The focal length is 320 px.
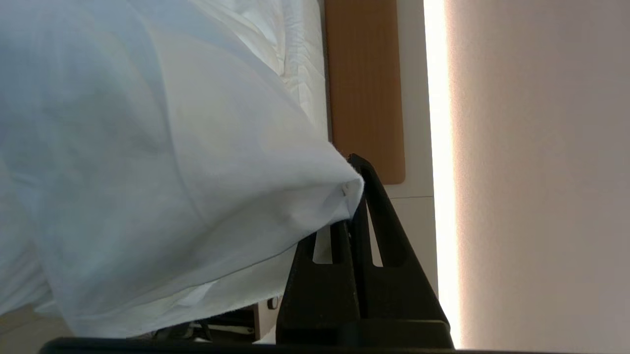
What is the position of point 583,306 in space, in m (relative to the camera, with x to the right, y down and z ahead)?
(0.964, 0.454, 1.157)

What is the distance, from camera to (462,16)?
4.155 feet

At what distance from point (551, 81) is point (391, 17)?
64.6 cm

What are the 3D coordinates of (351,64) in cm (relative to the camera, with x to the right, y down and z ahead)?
(14.5, -48.4, 133.1)

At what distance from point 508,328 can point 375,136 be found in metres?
0.90

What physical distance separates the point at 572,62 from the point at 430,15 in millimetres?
538

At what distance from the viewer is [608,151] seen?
3.683 ft

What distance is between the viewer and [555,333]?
118.5cm

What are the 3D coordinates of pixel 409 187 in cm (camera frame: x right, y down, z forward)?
(37.3, 2.5, 129.9)

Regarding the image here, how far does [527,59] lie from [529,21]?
140 millimetres

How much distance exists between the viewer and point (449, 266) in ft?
4.23

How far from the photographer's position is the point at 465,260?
1.27m

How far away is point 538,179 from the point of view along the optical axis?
3.908ft

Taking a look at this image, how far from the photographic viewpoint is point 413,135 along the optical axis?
4.247 feet

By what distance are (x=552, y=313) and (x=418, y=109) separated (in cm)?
91.2

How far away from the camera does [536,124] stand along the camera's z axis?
3.910 feet

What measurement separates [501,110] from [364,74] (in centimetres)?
54.4

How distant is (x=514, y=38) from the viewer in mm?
1209
